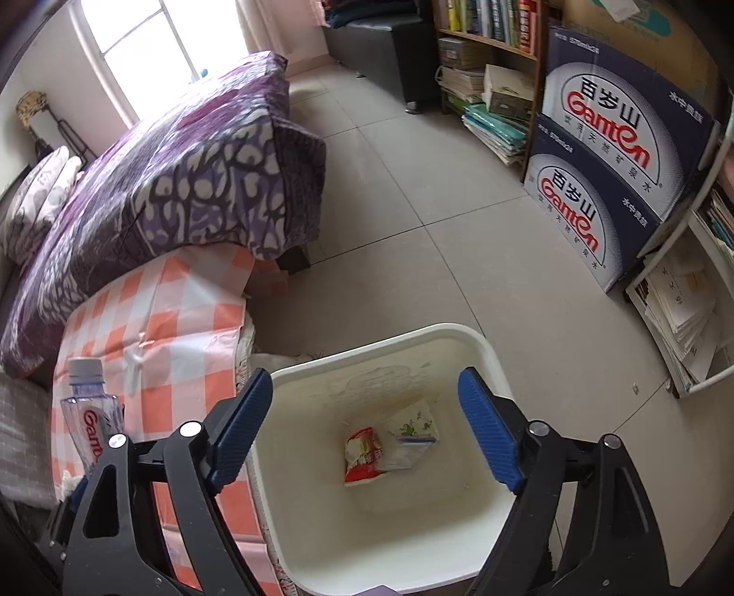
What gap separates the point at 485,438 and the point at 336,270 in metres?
0.57

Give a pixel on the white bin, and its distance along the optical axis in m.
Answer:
[459, 335], 0.237 m

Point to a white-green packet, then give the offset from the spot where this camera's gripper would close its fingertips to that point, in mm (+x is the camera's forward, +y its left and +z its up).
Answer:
[413, 436], offset (248, -67, -164)

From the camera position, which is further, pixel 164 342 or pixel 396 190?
pixel 396 190

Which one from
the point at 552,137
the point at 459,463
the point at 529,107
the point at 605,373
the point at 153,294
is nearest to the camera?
the point at 153,294

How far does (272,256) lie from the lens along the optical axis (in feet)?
1.43

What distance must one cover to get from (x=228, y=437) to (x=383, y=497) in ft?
1.28

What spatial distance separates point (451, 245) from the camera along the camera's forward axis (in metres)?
0.60

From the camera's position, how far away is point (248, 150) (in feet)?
1.18

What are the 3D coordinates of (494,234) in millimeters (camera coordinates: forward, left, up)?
(600, -296, 153)

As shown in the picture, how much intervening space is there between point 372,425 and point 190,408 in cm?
26.6

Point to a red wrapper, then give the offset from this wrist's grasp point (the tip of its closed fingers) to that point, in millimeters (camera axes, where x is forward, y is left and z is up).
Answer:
(363,454), offset (252, 7, -197)

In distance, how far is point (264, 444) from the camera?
22.4 cm

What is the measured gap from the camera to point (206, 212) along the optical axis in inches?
15.17

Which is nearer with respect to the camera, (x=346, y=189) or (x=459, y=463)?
(x=459, y=463)

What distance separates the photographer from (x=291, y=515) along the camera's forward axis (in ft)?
0.68

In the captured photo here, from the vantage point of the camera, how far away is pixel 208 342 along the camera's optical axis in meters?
0.28

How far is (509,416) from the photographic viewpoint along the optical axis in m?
0.08

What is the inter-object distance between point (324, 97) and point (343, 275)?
1189 mm

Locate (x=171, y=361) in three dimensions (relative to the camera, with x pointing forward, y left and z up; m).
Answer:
(0.273, 0.233, -0.074)
